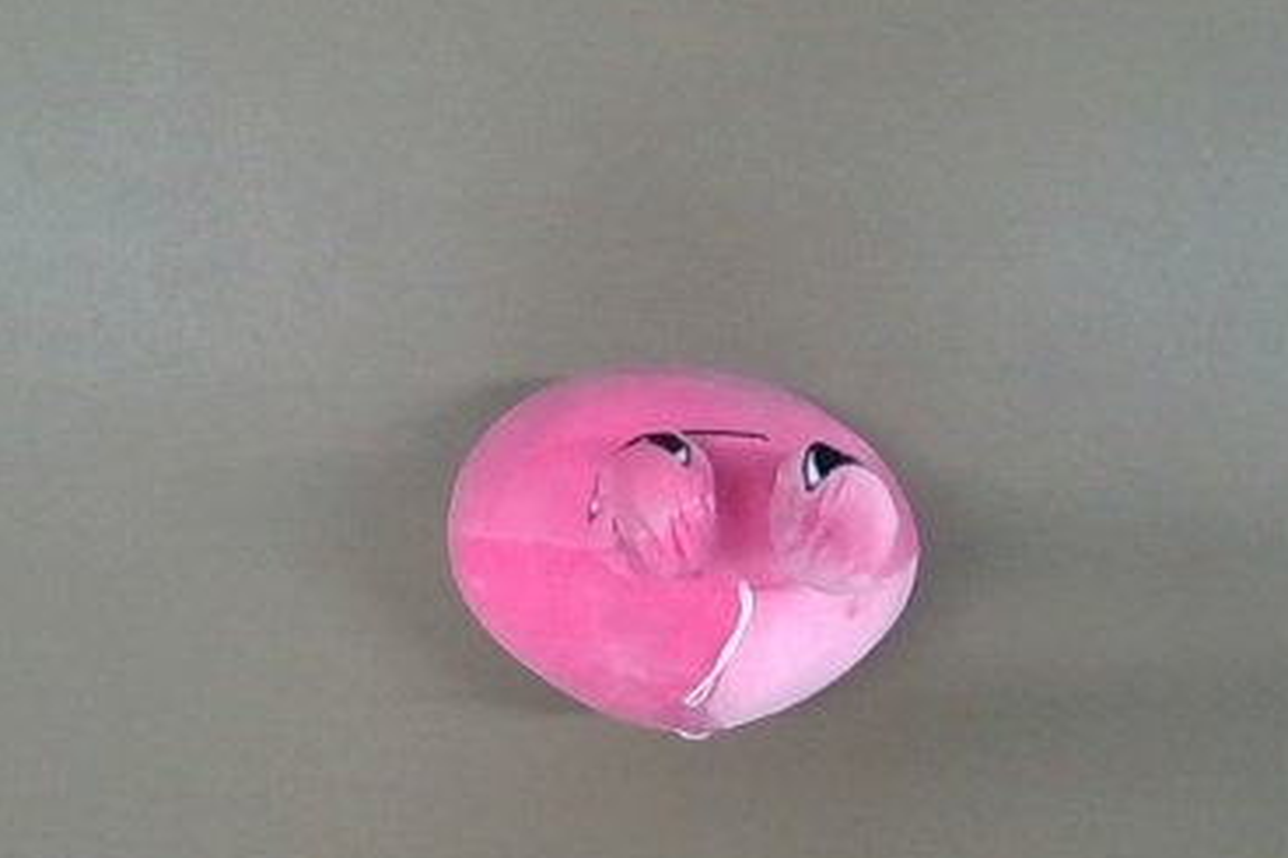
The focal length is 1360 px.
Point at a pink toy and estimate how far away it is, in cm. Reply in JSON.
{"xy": [677, 541], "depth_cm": 45.9}
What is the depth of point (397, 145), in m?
0.61
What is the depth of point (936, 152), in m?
0.63
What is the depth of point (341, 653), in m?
0.63
